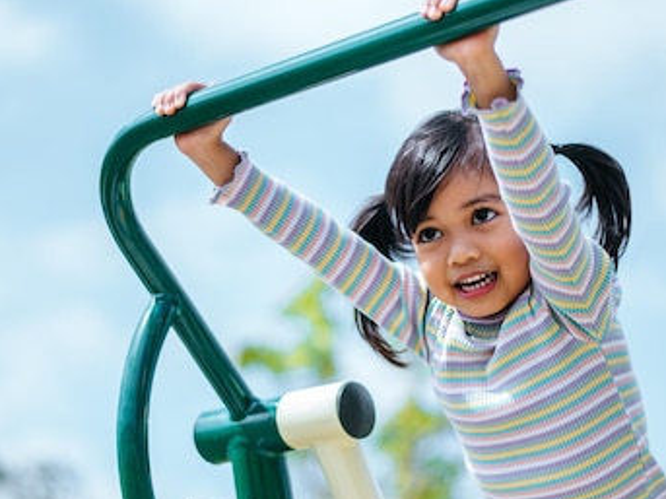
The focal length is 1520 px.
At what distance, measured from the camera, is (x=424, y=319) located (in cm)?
174

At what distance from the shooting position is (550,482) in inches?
61.5

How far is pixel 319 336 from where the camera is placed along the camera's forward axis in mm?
6336

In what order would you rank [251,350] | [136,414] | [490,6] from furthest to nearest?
[251,350], [136,414], [490,6]

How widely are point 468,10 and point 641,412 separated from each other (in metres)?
0.52

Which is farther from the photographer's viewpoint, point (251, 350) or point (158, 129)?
point (251, 350)

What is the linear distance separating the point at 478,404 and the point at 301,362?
4725mm

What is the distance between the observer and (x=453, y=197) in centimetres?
162

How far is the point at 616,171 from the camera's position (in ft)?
5.66

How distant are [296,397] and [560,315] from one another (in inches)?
12.3

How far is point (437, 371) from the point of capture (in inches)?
66.1

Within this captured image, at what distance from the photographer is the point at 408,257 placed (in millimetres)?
1842

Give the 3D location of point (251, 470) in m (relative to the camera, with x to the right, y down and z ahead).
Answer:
(-0.09, 0.25, 1.70)

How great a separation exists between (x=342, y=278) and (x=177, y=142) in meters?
0.25

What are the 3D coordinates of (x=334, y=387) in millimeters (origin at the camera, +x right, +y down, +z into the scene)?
(2, 150, 1647)

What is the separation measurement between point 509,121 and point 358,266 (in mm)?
400

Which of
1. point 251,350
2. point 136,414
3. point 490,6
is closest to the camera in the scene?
point 490,6

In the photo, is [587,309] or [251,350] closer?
[587,309]

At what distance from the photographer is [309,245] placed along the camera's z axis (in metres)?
1.73

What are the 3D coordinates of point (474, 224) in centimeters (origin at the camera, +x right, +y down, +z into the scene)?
(15, -3, 162)

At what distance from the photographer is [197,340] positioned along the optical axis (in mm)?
1724

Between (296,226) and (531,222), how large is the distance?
35cm
